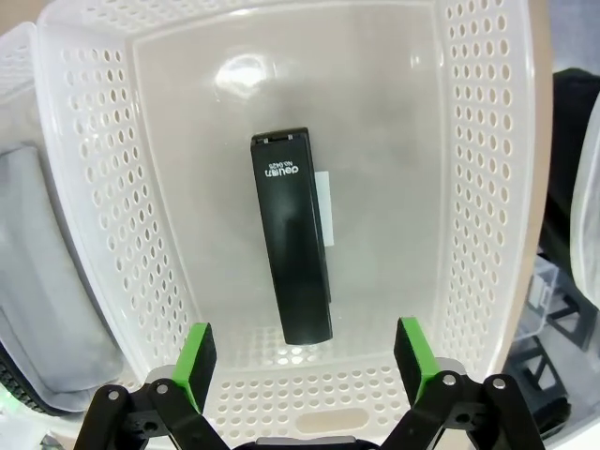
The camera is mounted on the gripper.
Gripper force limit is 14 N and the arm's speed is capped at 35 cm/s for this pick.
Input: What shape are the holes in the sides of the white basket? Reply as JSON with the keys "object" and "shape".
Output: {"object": "basket holes", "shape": "oval"}
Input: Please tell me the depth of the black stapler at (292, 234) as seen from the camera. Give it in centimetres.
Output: 17.1
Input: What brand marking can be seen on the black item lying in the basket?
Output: White "deli" lettering
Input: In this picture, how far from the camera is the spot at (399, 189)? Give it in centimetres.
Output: 20.7
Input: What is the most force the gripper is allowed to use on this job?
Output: The gripper force limit is 14 N.
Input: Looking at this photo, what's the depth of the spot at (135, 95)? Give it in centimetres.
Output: 17.5
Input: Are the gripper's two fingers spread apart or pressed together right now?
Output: Spread apart
